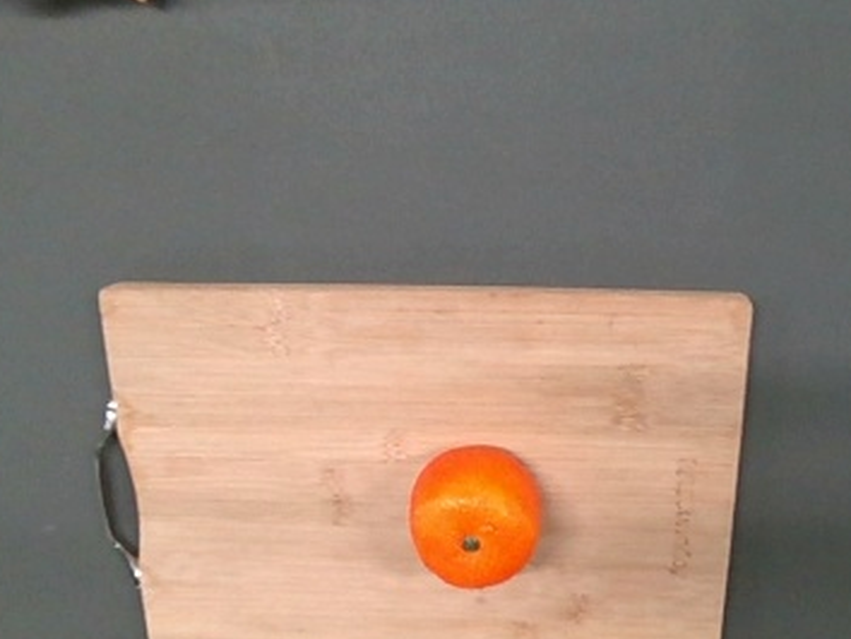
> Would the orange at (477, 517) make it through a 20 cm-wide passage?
yep
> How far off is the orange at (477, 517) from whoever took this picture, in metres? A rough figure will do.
0.44
